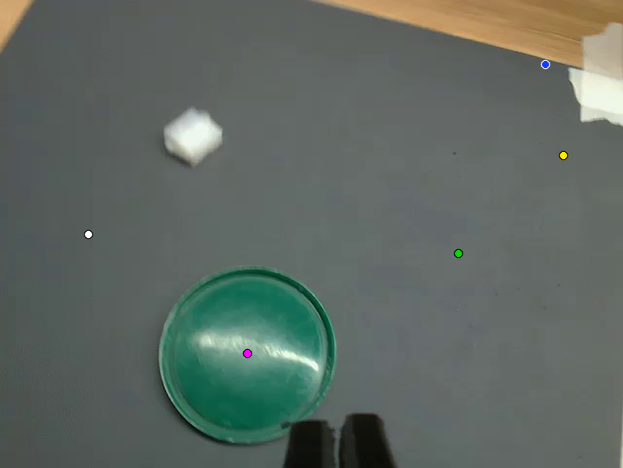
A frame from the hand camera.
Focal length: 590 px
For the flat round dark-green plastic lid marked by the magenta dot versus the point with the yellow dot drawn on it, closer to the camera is the flat round dark-green plastic lid marked by the magenta dot.
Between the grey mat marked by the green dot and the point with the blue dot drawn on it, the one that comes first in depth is the grey mat marked by the green dot.
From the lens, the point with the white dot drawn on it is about 12.7 inches away.
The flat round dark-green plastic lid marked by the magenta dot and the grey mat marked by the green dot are 5.3 inches apart.
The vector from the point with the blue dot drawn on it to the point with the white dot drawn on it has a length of 12.9 inches.
